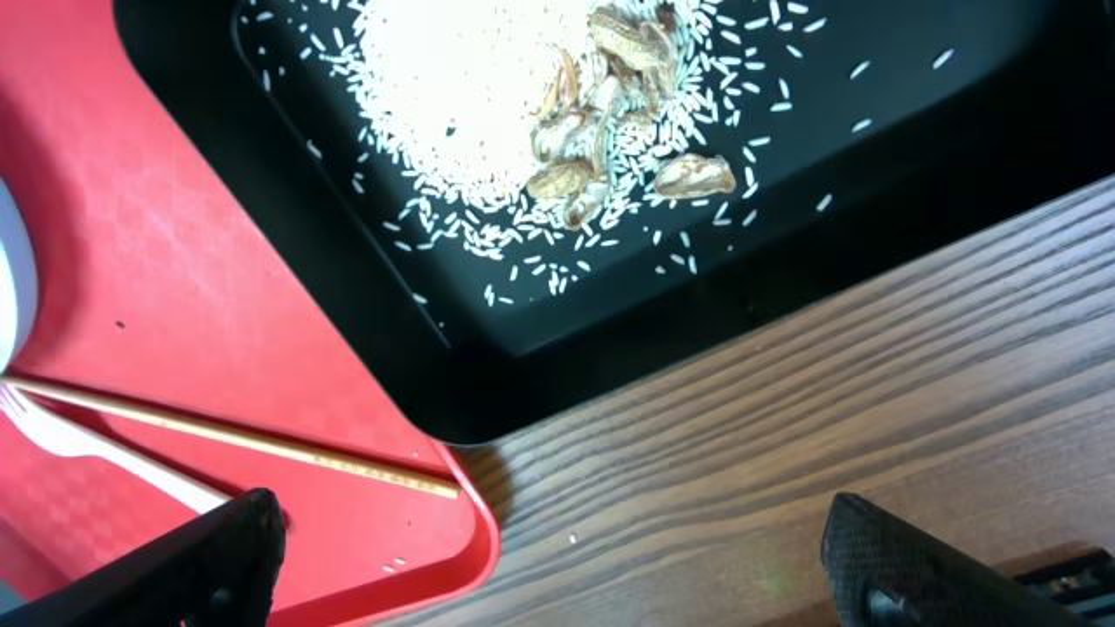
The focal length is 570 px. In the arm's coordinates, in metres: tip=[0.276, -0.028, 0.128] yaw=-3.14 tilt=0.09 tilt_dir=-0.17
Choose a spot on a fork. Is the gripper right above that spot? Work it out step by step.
Fork: pixel (63, 438)
Where the gripper would land: (584, 262)
Offset right in the image: about -0.264 m
Offset up in the image: about -0.106 m
Image right, in the arm's axes = (cos(yaw), sin(yaw)) = (cos(-3.14), sin(-3.14)) = (-1.000, -0.002)
Image up, in the arm's axes = (-sin(yaw), cos(yaw)) = (0.002, -1.000)
Move = offset right * image right + offset up * image up = -0.264 * (-1.000, -0.002) + (-0.106) * (0.002, -1.000) = (0.264, 0.107) m
Goal = tip + move = (0.276, -0.028) + (0.264, 0.107) = (0.540, 0.079) m
Length of the move = sqrt(0.264^2 + 0.107^2) = 0.285 m
Lined up (within 0.02 m)? 0.285 >= 0.02, so no
